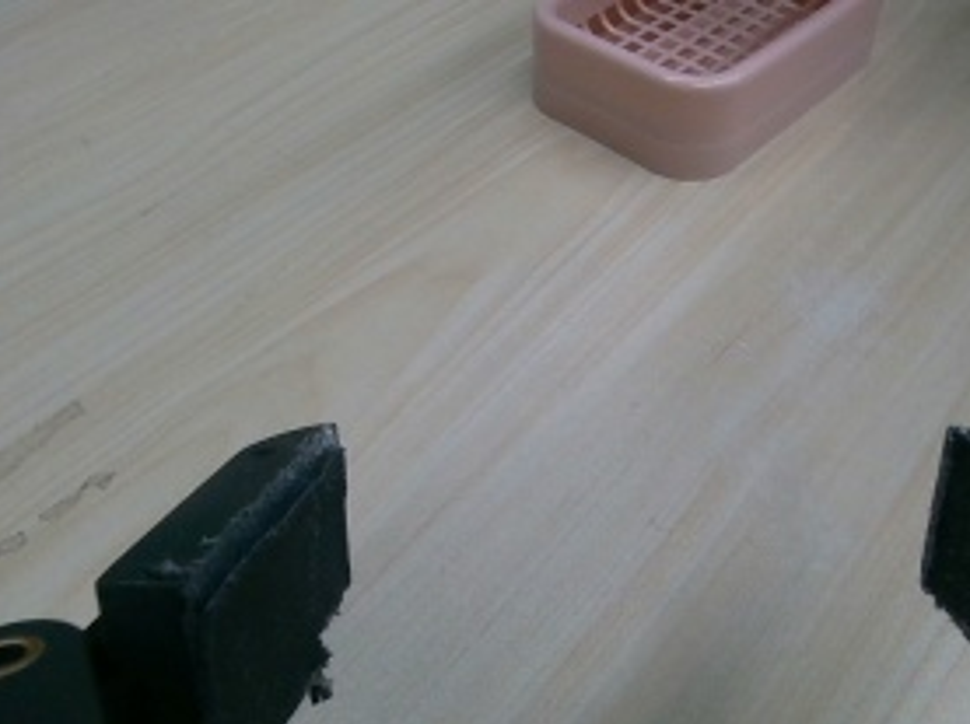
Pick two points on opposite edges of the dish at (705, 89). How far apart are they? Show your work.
Physical size: about 10.9 cm
Edges: (534, 90), (831, 90)
Apparent size = 831 - 534 = 297 px
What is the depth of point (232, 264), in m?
0.237
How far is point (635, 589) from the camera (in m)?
0.177
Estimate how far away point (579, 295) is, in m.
0.228
